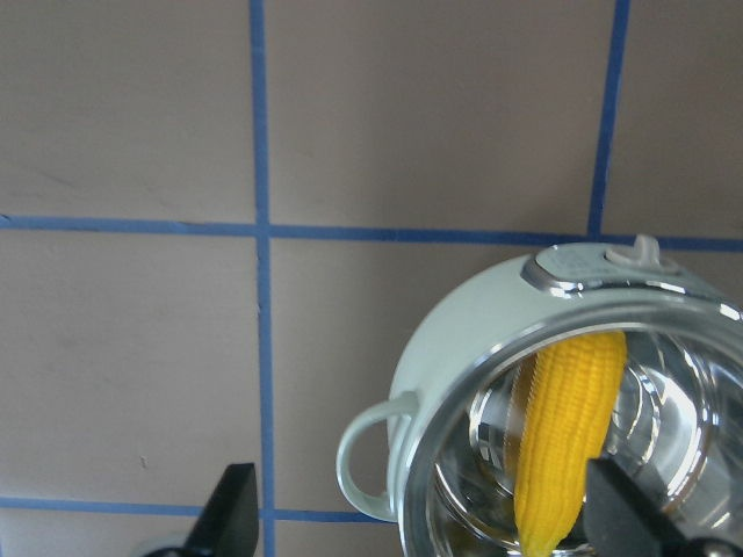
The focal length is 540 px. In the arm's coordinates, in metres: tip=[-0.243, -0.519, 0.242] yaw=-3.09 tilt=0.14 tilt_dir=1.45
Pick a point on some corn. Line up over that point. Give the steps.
Corn: pixel (578, 370)
Where the gripper would land: (399, 280)
Offset right in the picture ≈ 0.102 m
Offset up in the picture ≈ -0.031 m
Picture right, in the arm's axes = (cos(yaw), sin(yaw)) = (cos(-3.09), sin(-3.09)) = (-0.999, -0.052)
Picture up, in the arm's axes = (-sin(yaw), cos(yaw)) = (0.052, -0.999)
Move = offset right × picture right + offset up × picture up = 0.102 × (-0.999, -0.052) + (-0.031) × (0.052, -0.999) = (-0.104, 0.026) m
New position = tip + move = (-0.243, -0.519) + (-0.104, 0.026) = (-0.347, -0.493) m
Distance to move = √((-0.104)² + 0.026²) = 0.107 m
Lined up to begin with (within 0.02 m)? 0.107 ≥ 0.02, so no
